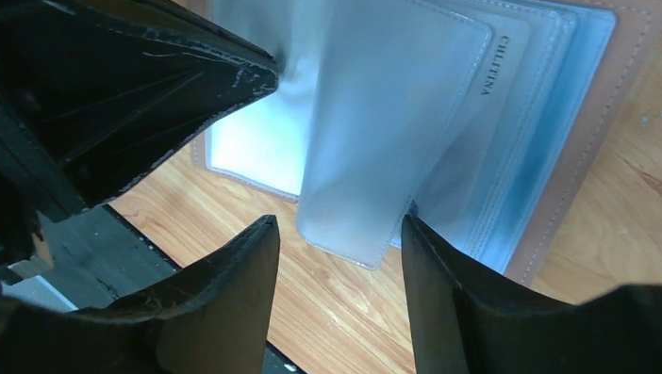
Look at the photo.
Question: Tell me how far into the scene the point at (633,191) sits, measured from the camera. I need it in centimeters.
Answer: 12.8 centimetres

Question: Tell me how far it is between the point at (616,154) and the point at (619,292). I need it in centimeters.
Answer: 11.2 centimetres

Question: Depth estimate for the point at (619,292), please. I need it in centimeters.
Answer: 3.7 centimetres

Question: Is the point at (189,73) located more distant from the camera compared to the point at (434,350)? (yes/no)
Answer: Yes

Question: is the point at (616,154) further away than 5 centimetres from cam
(yes/no)
Answer: Yes

Question: Tell me the distance between the point at (434,350) and the point at (161,272). I need it in centimeters.
Answer: 20.8 centimetres

Question: I need to know if the point at (161,272) is closer than 46 centimetres to the camera. (yes/no)
Answer: Yes

Question: Any idea how far the point at (633,191) is from the point at (189,73) in centimeters?
Answer: 14.6 centimetres

